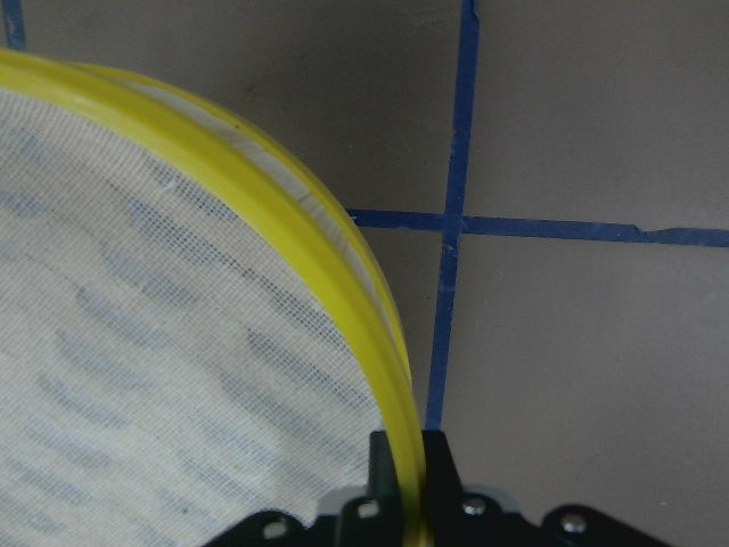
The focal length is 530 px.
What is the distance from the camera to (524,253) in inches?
11.93

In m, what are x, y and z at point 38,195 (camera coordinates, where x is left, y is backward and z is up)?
(0.092, -0.148, 0.022)

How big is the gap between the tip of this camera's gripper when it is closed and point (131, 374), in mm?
88

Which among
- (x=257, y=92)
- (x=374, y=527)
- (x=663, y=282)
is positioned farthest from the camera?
(x=663, y=282)

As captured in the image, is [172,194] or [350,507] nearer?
[350,507]

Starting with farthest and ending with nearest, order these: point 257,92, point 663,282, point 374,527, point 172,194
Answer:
point 663,282
point 257,92
point 172,194
point 374,527

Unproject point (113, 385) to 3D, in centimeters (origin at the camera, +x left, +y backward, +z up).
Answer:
(7.8, -16.4, -3.5)

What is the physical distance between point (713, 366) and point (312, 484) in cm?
27.3

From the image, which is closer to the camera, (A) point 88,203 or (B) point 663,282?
(A) point 88,203

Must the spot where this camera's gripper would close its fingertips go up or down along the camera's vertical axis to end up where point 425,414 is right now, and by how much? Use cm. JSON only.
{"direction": "down", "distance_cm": 3.1}

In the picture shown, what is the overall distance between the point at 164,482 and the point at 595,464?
0.912 ft

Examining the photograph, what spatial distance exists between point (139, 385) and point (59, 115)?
8.1 cm

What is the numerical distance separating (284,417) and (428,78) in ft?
0.637

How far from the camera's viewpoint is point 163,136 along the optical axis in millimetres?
110

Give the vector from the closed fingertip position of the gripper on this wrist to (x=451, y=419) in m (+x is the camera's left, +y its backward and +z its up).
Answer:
(-0.042, -0.175, -0.035)

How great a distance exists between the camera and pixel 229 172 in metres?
0.112

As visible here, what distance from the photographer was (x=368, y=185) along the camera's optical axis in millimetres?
293

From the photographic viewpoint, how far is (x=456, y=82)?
27.7 cm

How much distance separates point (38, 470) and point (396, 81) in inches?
9.12

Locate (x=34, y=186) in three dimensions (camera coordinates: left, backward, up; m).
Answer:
(0.093, -0.147, 0.024)

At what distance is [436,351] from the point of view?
322mm

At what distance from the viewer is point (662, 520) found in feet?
1.157

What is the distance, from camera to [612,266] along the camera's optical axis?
30.4 centimetres

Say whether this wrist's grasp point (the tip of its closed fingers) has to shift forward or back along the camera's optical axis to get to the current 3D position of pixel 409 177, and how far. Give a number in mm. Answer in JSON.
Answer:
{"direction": "forward", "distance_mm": 131}

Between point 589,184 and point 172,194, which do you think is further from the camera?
point 589,184

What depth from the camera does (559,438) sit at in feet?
1.106

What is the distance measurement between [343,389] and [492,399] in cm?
20.0
